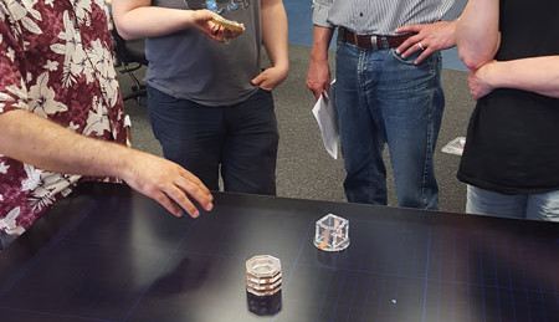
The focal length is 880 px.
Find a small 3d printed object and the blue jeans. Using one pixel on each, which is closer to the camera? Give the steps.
Small 3d printed object: at (263, 275), depth ≈ 197.0 cm
Blue jeans: at (390, 122), depth ≈ 294.9 cm
Comparison: 197.0 < 294.9
Closer: small 3d printed object
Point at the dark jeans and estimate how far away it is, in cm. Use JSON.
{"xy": [220, 139], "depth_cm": 281.1}
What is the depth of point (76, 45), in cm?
237.6
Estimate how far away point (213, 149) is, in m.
2.808
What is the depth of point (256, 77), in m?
2.809
